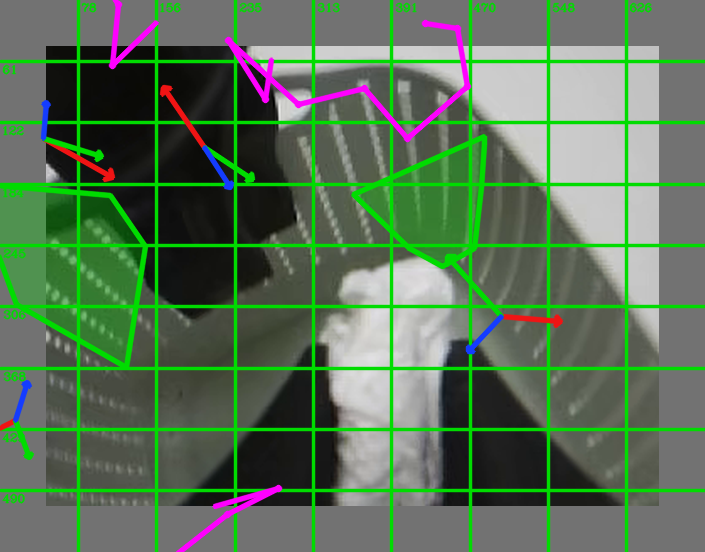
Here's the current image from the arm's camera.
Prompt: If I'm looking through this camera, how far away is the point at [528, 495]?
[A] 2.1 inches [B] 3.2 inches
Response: B

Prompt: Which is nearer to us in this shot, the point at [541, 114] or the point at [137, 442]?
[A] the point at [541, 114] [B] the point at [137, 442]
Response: B

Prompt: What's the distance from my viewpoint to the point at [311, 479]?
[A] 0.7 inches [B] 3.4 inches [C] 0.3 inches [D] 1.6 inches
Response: B

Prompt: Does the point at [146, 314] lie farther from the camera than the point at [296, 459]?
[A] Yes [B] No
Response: A

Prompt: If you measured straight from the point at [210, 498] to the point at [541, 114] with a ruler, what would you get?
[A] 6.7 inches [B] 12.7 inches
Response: B

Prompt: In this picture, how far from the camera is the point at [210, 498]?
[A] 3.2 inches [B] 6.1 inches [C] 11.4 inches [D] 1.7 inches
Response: A

